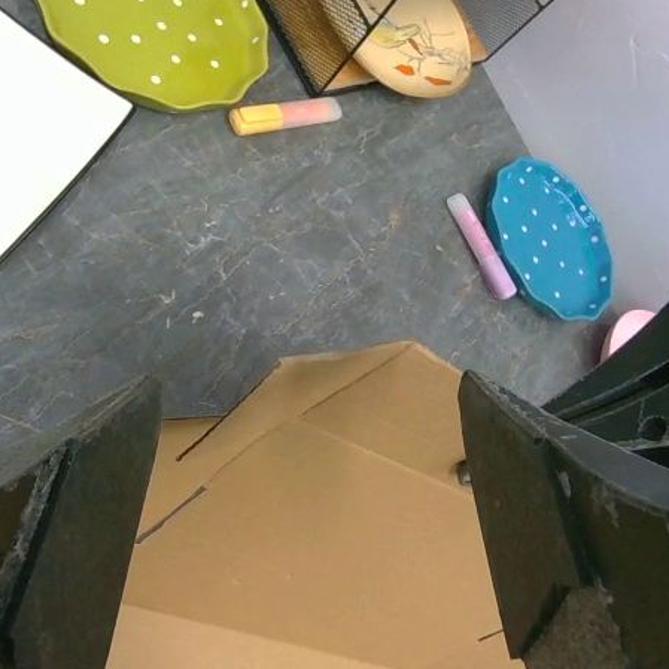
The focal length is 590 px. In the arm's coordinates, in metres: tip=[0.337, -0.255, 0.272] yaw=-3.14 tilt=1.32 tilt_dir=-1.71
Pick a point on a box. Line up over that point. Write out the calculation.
Box: pixel (312, 541)
Going straight down, the gripper lands at: (203, 439)
Gap right in the image ≈ 0.075 m
Gap up in the image ≈ -0.032 m
Image right, in the arm's axes = (cos(yaw), sin(yaw)) = (cos(-3.14), sin(-3.14)) = (-1.000, -0.002)
Image up, in the arm's axes = (-sin(yaw), cos(yaw)) = (0.002, -1.000)
Move = gap right · image right + gap up · image up = 0.075 · (-1.000, -0.002) + (-0.032) · (0.002, -1.000) = (-0.075, 0.032) m
Target = tip + move = (0.337, -0.255) + (-0.075, 0.032) = (0.262, -0.223) m
Length of the move = √((-0.075)² + 0.032²) = 0.082 m
Lined up to begin with (within 0.02 m)? 0.082 ≥ 0.02, so no
